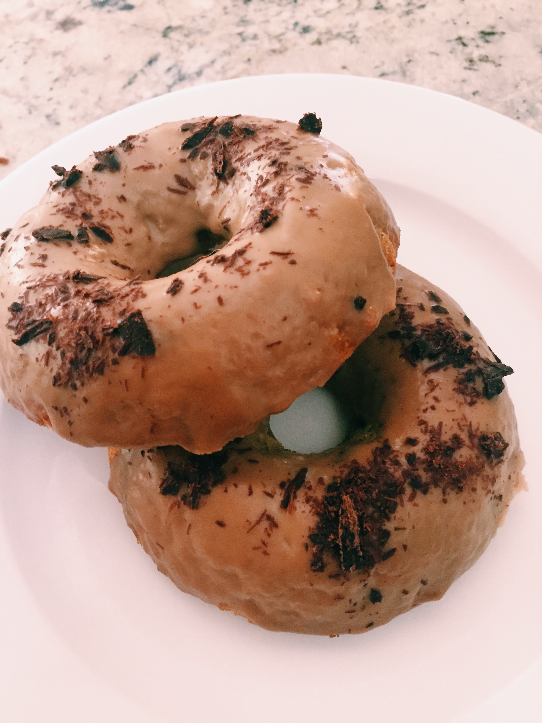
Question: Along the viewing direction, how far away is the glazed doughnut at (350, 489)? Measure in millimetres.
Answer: 154 millimetres

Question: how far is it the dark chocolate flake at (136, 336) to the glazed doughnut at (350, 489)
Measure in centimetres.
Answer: 5 centimetres

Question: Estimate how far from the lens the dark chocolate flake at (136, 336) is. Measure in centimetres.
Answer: 14 centimetres

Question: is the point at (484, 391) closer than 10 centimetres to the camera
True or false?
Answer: false

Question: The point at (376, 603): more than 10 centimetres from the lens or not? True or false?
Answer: true

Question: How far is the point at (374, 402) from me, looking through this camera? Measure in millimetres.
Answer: 174 millimetres

